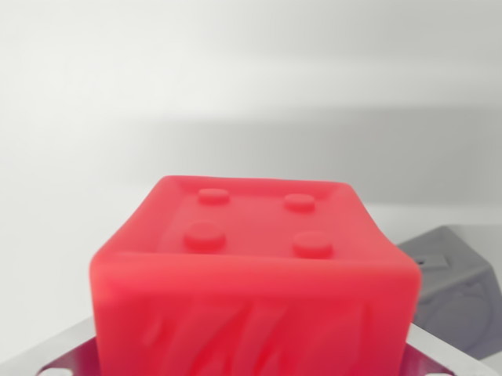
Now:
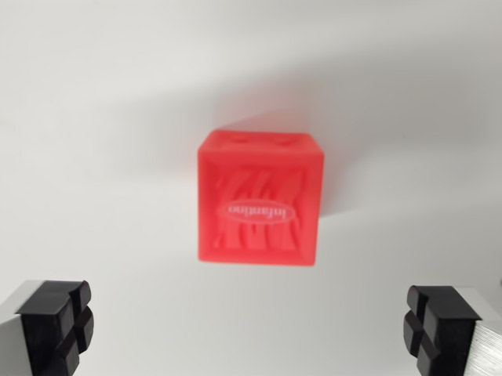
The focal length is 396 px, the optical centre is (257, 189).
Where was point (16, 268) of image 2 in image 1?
out of view
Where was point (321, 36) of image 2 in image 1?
out of view
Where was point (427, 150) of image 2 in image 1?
[317, 117]
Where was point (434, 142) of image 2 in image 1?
[324, 111]
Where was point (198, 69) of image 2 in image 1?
out of view
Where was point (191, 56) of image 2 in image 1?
out of view
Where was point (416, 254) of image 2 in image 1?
hidden
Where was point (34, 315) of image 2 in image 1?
out of view
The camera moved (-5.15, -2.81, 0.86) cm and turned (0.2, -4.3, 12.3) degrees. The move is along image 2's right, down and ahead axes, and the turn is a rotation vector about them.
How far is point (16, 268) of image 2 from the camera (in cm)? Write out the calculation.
Same point in image 1: out of view, so can't triangulate
Estimated depth ≈ 24.4 cm
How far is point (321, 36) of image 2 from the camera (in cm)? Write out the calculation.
Same point in image 1: out of view, so can't triangulate
Estimated depth ≈ 20.3 cm
